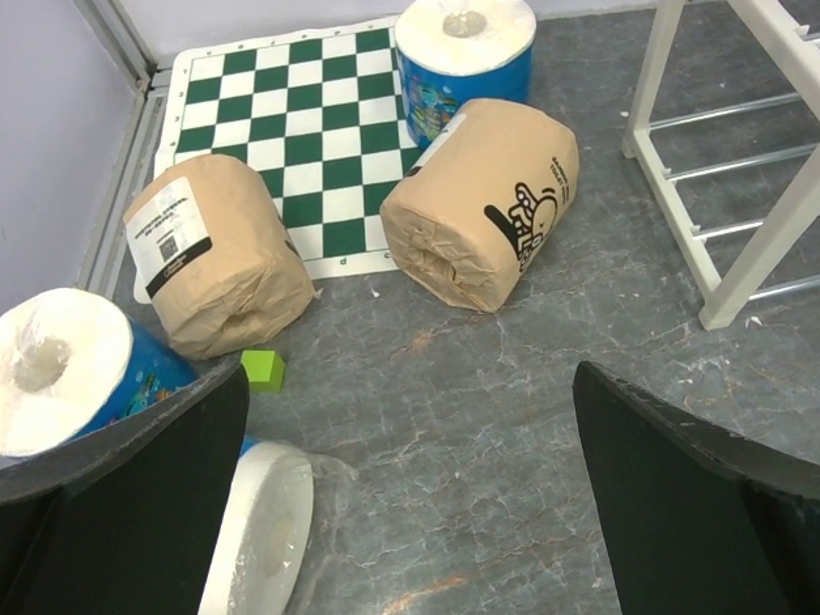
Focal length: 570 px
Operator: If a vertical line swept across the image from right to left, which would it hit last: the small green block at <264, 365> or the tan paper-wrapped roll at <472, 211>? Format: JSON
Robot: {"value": "the small green block"}
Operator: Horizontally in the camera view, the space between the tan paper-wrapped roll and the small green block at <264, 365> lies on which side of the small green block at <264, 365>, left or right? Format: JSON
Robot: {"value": "right"}
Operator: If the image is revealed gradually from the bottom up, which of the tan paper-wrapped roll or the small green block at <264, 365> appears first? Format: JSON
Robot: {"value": "the small green block"}
